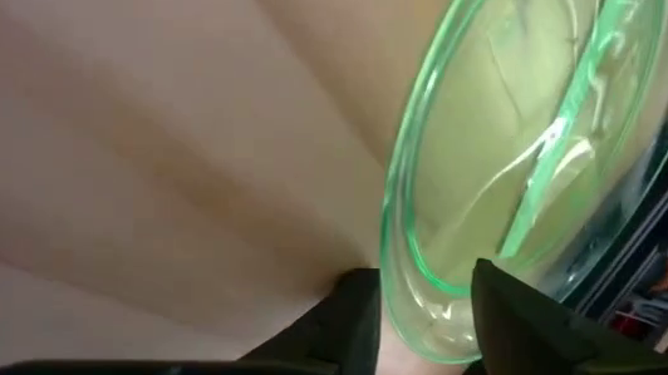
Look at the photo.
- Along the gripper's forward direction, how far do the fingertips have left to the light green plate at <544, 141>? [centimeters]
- 3.6 cm.
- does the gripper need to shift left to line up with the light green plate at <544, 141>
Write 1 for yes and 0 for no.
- 0
